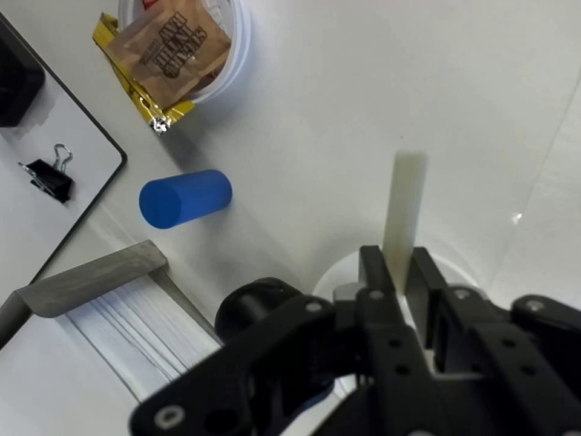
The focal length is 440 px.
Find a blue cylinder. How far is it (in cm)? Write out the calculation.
Location: (182, 197)
Endpoints: (181, 175), (190, 220)
Apparent span = sqrt((190 - 181)^2 + (220 - 175)^2) = 46 px
Actual span ≈ 2.8 cm
Distance = focal length * actual span / apparent span = 440 * 2.8 / 46 = 26.8 cm
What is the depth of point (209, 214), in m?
0.328
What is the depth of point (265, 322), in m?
0.115
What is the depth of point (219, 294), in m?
0.340
